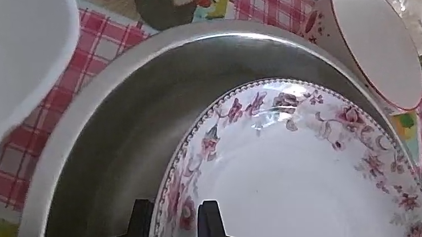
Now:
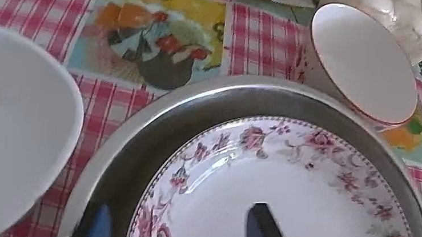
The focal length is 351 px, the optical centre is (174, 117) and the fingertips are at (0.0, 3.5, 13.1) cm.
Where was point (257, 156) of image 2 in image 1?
[286, 126]
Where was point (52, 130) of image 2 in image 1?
[32, 54]
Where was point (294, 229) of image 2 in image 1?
[313, 214]
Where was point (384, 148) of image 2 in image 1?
[394, 134]
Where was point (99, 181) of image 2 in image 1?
[86, 124]
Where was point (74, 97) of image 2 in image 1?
[70, 15]
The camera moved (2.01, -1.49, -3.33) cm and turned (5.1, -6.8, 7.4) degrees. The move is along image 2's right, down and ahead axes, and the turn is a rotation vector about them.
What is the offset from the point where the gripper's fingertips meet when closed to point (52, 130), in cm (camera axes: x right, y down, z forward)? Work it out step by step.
In image 1: (32, 54)
Lens distortion: too large to triangulate
Depth ≈ 18.2 cm
Right of the camera ≈ -6.6 cm
Down from the camera ≈ 0.7 cm
Offset = (right, down, depth) − fingertips = (-6.6, 0.7, 18.2) − (0.0, 3.5, 13.1) = (-6.6, -2.8, 5.1) cm
Between the fingers? no
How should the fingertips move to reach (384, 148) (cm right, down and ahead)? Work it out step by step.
In image 1: (394, 134)
Lens distortion: large, but it mostly cancels out here
With the camera's turn undone = (394, 134) rotated by (-5.1, 6.8, -7.4) degrees = (461, 134)
Shift in x = 461 − 384 = 77 px
Pixels from centre = 461 − 174 = 287 px
Depth = (focal length × move right − pixels from centre × move ahead) / shift = (351 × 2.01 − 287 × (-3.33)) / 77 = (705.51 − (-955.71)) / 77 = 1661.22 / 77 = 21.6 cm
Right of the camera ≈ 14.9 cm
Down from the camera ≈ 2.2 cm
Offset = (right, down, depth) − fingertips = (14.9, 2.2, 21.6) − (0.0, 3.5, 13.1) = (14.9, -1.3, 8.5) cm
Between the fingers? no
